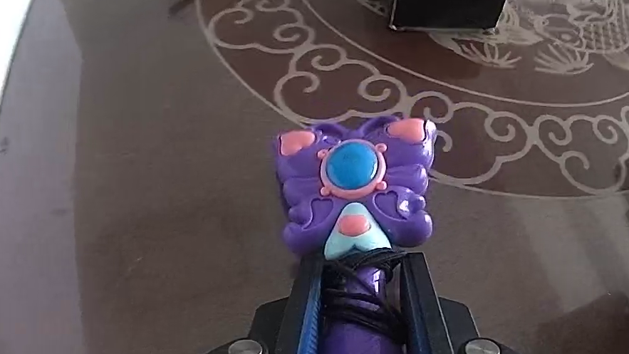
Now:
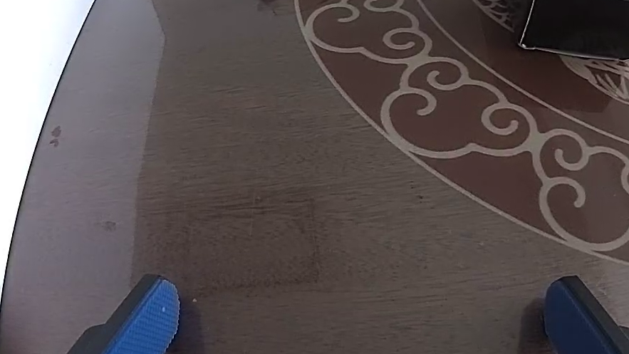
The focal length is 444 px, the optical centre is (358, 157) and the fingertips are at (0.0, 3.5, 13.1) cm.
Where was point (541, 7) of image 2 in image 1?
out of view
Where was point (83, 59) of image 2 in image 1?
[17, 81]
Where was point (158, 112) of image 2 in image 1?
[84, 125]
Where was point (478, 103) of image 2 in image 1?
[355, 78]
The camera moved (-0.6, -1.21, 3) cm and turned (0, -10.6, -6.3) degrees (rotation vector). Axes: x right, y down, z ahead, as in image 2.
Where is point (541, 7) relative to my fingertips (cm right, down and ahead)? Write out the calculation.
Match in image 1: out of view, so can't triangulate
Depth by eye ≈ 14.7 cm
Right of the camera ≈ 6.8 cm
Down from the camera ≈ -5.5 cm
Offset = (right, down, depth) - fingertips = (6.8, -5.5, 14.7) - (0.0, 3.5, 13.1) = (6.8, -9.0, 1.6) cm
Between the fingers? no
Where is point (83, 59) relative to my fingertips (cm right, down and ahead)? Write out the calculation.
Match in image 1: (17, 81)
Lens distortion: too large to triangulate
Depth by eye ≈ 17.3 cm
Right of the camera ≈ -12.7 cm
Down from the camera ≈ -4.5 cm
Offset = (right, down, depth) - fingertips = (-12.7, -4.5, 17.3) - (0.0, 3.5, 13.1) = (-12.7, -8.0, 4.2) cm
Between the fingers? no
